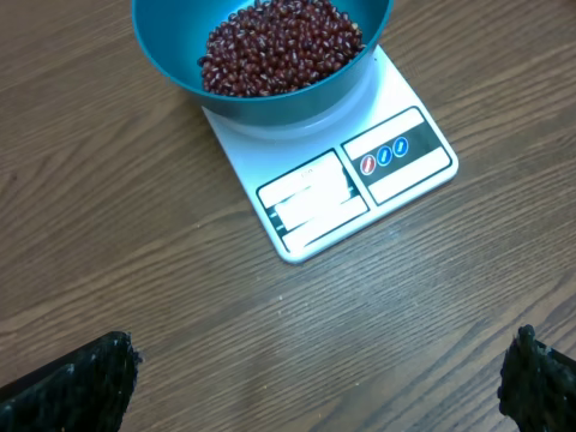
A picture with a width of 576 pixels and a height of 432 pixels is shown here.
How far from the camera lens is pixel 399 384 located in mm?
257

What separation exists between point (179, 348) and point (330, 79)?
0.698ft

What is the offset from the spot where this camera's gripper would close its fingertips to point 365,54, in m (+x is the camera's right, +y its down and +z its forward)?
(0.038, -0.130, 0.133)

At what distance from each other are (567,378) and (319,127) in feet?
0.799

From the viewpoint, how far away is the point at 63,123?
0.369 meters

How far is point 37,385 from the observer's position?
0.070 m

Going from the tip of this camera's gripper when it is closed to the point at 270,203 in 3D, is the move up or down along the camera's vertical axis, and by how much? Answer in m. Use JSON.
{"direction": "up", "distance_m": 0.043}

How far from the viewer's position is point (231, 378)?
277 millimetres

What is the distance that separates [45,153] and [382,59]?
0.302 meters

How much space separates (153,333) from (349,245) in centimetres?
15.9

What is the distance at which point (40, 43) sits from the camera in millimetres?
404

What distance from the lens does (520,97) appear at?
30.5 cm

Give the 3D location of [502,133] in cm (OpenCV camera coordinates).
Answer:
(17.3, -6.6, 29.9)

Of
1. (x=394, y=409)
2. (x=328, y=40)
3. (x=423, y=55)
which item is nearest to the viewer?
(x=394, y=409)

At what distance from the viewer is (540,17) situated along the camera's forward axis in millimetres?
325

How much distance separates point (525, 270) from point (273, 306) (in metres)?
0.184

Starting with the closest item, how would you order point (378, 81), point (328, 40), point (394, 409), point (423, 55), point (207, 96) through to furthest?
point (207, 96), point (394, 409), point (328, 40), point (378, 81), point (423, 55)

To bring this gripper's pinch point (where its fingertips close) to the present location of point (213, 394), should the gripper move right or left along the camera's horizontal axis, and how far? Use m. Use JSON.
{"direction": "left", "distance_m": 0.060}

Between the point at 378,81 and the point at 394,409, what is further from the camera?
the point at 378,81

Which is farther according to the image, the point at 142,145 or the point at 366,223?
the point at 142,145

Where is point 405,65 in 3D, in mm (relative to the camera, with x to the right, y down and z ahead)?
(103, -132, 332)

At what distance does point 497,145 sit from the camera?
296 mm

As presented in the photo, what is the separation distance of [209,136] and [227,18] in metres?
0.096

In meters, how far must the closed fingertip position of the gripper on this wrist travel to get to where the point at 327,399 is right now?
0.191

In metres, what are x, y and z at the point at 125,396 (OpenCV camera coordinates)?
(-0.038, 0.043, 0.096)

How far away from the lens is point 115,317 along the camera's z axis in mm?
305

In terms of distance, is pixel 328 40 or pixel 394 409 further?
pixel 328 40
